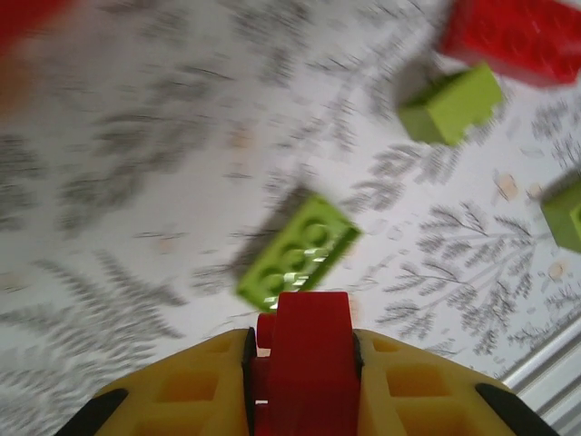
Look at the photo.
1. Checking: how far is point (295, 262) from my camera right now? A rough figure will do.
about 176 mm
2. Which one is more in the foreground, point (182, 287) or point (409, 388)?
point (409, 388)
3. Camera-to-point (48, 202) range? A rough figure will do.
about 161 mm
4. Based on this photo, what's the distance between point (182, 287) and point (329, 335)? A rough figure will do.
about 116 mm
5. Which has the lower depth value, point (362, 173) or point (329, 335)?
point (329, 335)
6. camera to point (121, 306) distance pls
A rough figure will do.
about 177 mm
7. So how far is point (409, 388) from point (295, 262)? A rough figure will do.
about 109 mm
